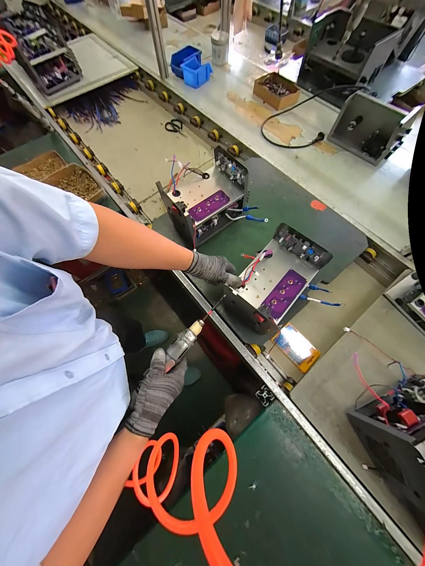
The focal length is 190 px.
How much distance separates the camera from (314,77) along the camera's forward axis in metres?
1.118

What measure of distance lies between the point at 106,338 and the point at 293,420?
0.509 m

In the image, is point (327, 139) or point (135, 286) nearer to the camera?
point (327, 139)

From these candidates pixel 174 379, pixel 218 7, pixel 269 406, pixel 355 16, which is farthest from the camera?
pixel 218 7

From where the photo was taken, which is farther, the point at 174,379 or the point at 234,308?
the point at 234,308

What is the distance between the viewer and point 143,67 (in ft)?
3.756

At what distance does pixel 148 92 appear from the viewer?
1.135m

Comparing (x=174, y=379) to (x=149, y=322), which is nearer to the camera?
(x=174, y=379)

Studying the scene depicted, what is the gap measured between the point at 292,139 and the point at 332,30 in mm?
798

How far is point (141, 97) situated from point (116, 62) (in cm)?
32.4

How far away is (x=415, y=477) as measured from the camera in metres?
0.370

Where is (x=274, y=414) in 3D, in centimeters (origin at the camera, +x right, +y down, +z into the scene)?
(16.5, 35.2, 50.4)

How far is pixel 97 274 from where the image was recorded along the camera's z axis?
1.334m

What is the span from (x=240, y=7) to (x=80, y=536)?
84.08 inches

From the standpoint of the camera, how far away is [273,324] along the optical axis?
0.404 meters

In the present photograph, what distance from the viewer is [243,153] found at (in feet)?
2.977

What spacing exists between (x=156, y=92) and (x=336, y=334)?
1604mm

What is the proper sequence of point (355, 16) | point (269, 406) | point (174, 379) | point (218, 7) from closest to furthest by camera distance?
point (174, 379)
point (269, 406)
point (355, 16)
point (218, 7)

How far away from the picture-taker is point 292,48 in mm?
1414

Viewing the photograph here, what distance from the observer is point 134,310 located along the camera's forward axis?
1.354 m

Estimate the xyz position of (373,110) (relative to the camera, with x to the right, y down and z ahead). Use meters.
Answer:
(0.656, -0.707, 0.772)

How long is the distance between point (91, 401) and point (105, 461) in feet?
0.354

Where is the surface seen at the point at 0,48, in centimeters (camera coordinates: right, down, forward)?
(-77.3, -85.8, 68.9)
